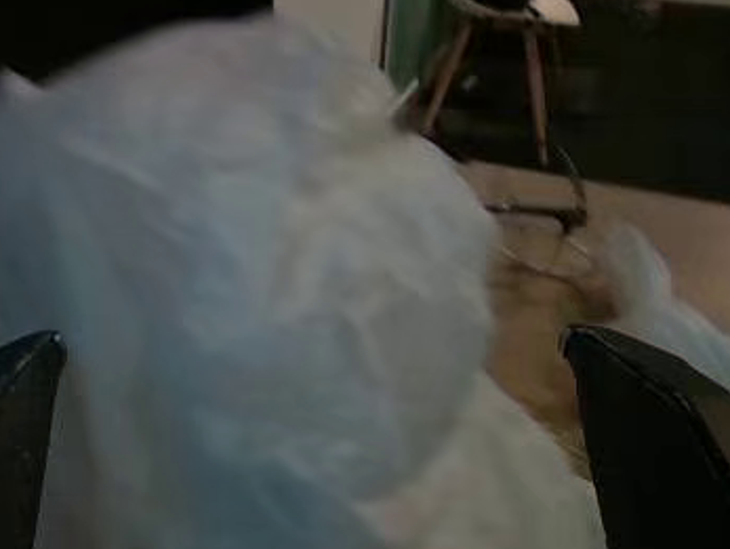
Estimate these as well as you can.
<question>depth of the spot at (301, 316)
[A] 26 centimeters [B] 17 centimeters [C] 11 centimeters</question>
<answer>[C]</answer>
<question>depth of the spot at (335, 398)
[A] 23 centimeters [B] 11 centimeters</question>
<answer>[B]</answer>
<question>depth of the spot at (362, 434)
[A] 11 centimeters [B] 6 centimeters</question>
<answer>[A]</answer>
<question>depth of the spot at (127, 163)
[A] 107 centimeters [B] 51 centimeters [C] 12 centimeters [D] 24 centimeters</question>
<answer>[C]</answer>
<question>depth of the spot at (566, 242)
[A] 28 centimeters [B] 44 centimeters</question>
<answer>[B]</answer>
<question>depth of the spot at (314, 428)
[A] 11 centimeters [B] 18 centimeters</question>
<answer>[A]</answer>
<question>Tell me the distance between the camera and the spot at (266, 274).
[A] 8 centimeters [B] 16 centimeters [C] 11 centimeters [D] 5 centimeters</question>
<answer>[C]</answer>
